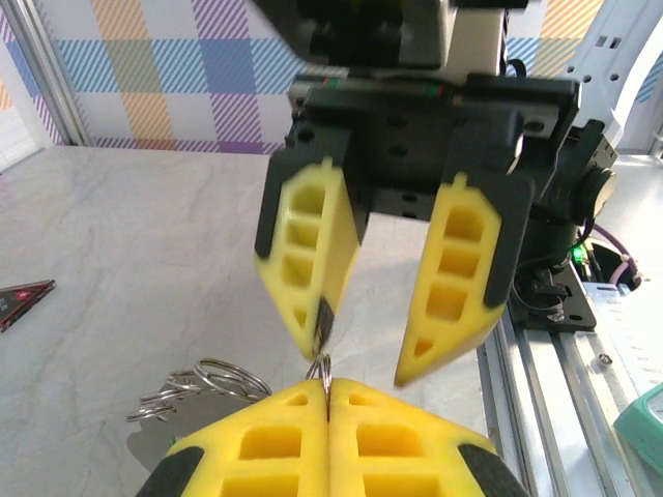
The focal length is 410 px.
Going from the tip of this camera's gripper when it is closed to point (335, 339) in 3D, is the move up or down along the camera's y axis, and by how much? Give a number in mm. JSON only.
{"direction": "down", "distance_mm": 44}

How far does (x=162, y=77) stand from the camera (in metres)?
0.715

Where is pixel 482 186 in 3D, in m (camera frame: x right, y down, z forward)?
(0.046, -0.018, 0.118)

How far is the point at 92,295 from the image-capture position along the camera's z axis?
414 mm

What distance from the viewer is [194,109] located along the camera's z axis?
0.740 metres

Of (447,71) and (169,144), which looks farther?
(169,144)

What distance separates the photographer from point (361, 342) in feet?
1.170

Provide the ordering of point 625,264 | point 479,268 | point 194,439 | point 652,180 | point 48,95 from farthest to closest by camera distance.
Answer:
point 48,95
point 652,180
point 625,264
point 479,268
point 194,439

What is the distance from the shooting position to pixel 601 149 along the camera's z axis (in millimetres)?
325

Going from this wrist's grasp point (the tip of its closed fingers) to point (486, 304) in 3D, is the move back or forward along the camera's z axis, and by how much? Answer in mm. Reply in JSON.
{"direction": "forward", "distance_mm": 22}

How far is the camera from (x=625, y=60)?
0.311 meters

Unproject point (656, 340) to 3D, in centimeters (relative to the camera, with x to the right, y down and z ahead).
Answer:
(28.5, 7.8, 34.8)

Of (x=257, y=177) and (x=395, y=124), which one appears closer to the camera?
(x=395, y=124)

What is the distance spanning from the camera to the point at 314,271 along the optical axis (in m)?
0.129

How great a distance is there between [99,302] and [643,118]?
793 mm

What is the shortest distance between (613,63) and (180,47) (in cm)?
62.4

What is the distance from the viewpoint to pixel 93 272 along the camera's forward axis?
44.2 cm

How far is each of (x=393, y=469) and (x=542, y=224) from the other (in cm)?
36.8

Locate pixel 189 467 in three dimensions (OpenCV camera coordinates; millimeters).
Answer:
(-20, 32, 59)

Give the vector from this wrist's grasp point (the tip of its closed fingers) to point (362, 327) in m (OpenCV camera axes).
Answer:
(0.032, 0.036, 0.277)

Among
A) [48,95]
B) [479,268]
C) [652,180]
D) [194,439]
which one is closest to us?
[194,439]

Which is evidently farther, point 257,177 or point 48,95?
point 48,95

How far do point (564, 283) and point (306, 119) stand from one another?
1.169ft

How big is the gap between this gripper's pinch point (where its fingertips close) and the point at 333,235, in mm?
56

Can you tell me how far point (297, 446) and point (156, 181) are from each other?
613mm

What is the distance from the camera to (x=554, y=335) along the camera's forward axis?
0.358m

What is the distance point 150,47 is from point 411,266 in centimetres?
58.9
